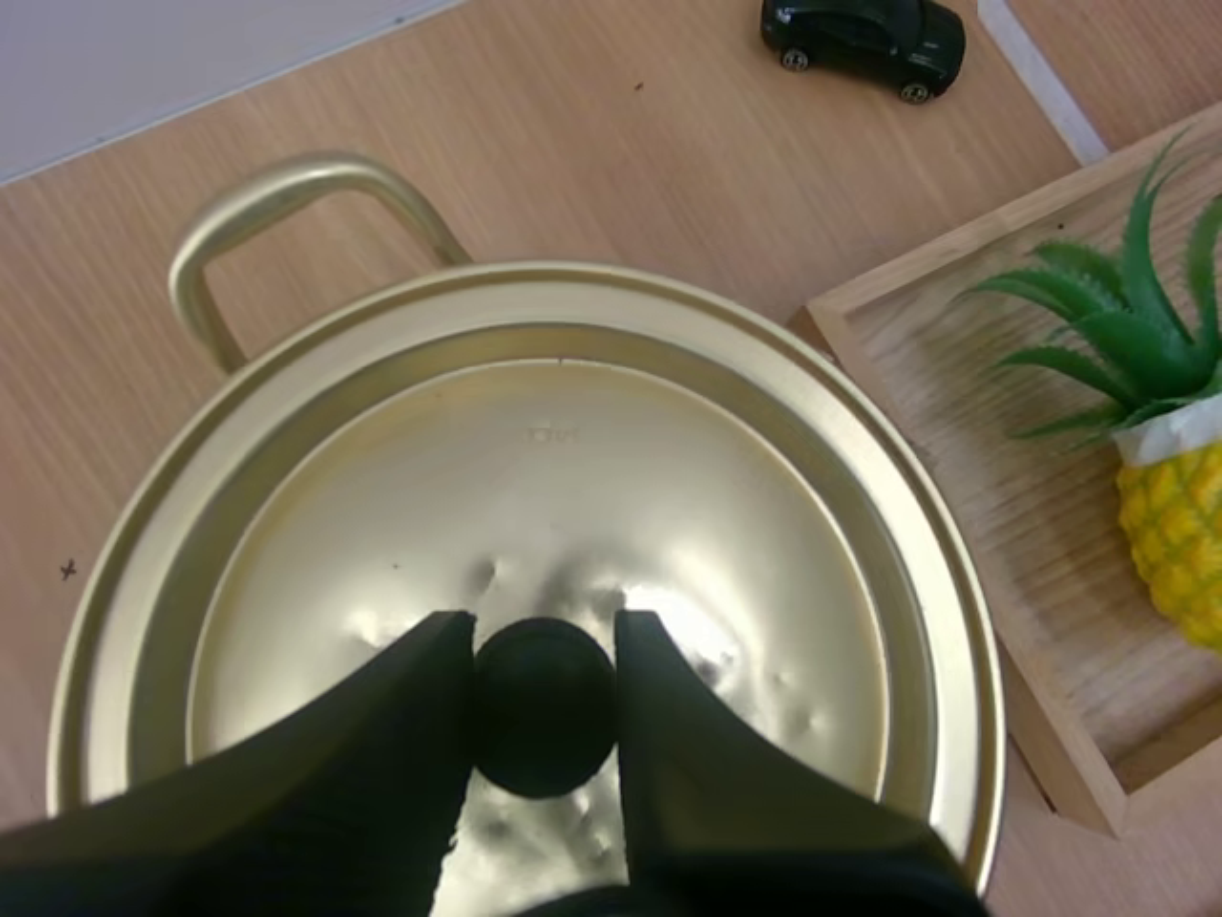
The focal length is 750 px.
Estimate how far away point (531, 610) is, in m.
0.139
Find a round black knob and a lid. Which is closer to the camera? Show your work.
Round black knob: pixel (545, 709), depth ~ 11.6 cm
Lid: pixel (571, 459), depth ~ 15.0 cm
Comparison: 11.6 < 15.0
Closer: round black knob
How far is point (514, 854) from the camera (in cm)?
12.6
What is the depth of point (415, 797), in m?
0.094
